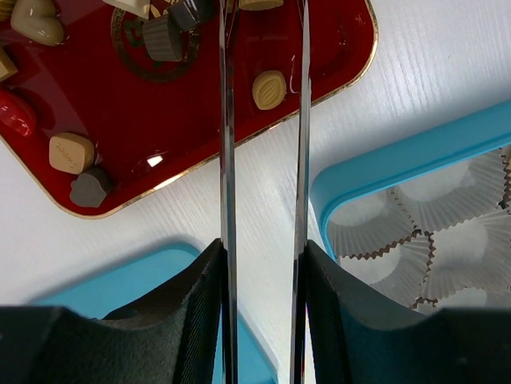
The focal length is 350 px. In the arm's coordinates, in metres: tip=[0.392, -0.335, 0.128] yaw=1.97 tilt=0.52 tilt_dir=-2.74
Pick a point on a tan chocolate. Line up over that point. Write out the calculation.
Tan chocolate: pixel (72, 150)
Going straight down, the gripper lands at: (264, 177)
Offset right in the image ~ -0.129 m
Offset up in the image ~ 0.023 m
Image right, in the arm's axes = (cos(yaw), sin(yaw)) = (cos(1.97), sin(1.97)) = (-0.389, 0.921)
Image up, in the arm's axes = (-sin(yaw), cos(yaw)) = (-0.921, -0.389)
Move = offset right * image right + offset up * image up = -0.129 * (-0.389, 0.921) + 0.023 * (-0.921, -0.389) = (0.029, -0.128) m
Goal = tip + move = (0.392, -0.335) + (0.029, -0.128) = (0.421, -0.463) m
Length of the move = sqrt(0.029**2 + (-0.128)**2) = 0.131 m
Lined up before moving (within 0.02 m)? 0.131 >= 0.02, so no
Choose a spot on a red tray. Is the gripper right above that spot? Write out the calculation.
Red tray: pixel (96, 86)
Going straight down, the gripper lands at: (264, 177)
Offset right in the image ~ -0.111 m
Offset up in the image ~ 0.063 m
Image right, in the arm's axes = (cos(yaw), sin(yaw)) = (cos(1.97), sin(1.97)) = (-0.389, 0.921)
Image up, in the arm's axes = (-sin(yaw), cos(yaw)) = (-0.921, -0.389)
Move = offset right * image right + offset up * image up = -0.111 * (-0.389, 0.921) + 0.063 * (-0.921, -0.389) = (-0.015, -0.127) m
Goal = tip + move = (0.392, -0.335) + (-0.015, -0.127) = (0.377, -0.462) m
Length of the move = sqrt((-0.015)**2 + (-0.127)**2) = 0.128 m
Lined up (within 0.02 m)? 0.128 >= 0.02, so no
